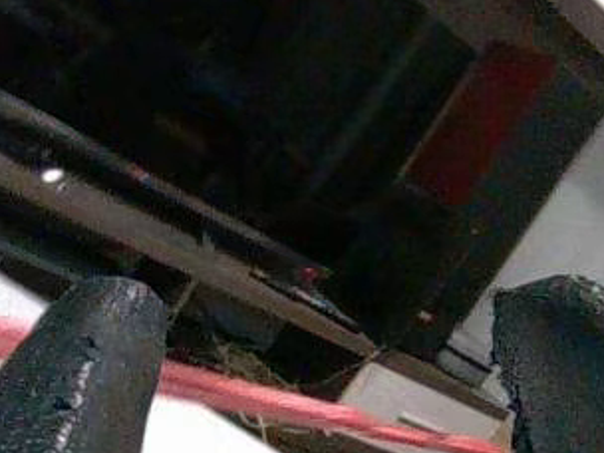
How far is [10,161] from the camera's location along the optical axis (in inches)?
52.74

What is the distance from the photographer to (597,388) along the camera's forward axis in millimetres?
80

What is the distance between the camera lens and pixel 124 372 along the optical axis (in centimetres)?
8.1

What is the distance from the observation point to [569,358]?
85 mm

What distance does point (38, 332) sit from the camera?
8.0 centimetres
